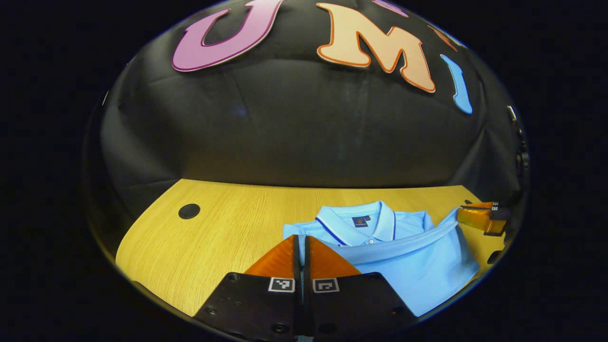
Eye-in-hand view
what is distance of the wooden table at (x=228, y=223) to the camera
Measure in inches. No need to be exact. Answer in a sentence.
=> The wooden table at (x=228, y=223) appears at a camera distance of 9 in.
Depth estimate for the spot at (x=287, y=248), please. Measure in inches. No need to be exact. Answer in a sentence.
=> Looking through the camera, the spot at (x=287, y=248) is about 4 in away.
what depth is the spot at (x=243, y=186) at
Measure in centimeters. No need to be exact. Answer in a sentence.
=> From the lens, the spot at (x=243, y=186) is about 35 cm away.
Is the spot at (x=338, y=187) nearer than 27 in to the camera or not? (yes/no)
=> Yes
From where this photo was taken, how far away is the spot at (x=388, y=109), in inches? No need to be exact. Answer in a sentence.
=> The spot at (x=388, y=109) lies at roughly 10 in from the camera.
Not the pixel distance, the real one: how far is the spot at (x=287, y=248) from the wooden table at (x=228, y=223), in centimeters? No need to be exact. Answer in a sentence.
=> Measured in 3D, the distance from the spot at (x=287, y=248) to the wooden table at (x=228, y=223) is 17 cm.
